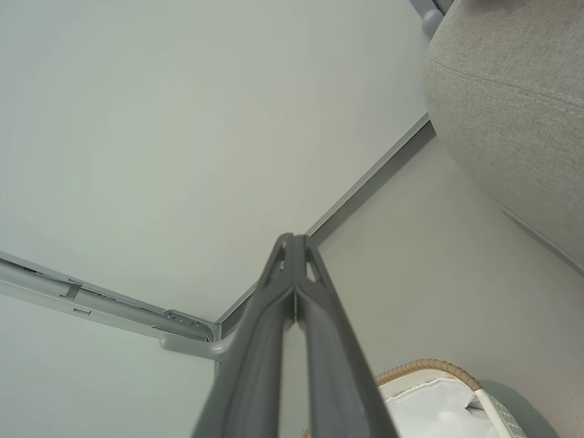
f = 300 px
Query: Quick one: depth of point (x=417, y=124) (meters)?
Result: 0.69 meters
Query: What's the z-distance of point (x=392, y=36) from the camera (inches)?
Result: 22 inches
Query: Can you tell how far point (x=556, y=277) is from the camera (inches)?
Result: 17 inches
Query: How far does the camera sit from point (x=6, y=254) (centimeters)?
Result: 68 centimeters
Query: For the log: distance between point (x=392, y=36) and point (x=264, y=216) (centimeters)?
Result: 47 centimeters
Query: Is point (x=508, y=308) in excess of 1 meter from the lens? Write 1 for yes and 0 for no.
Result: 0
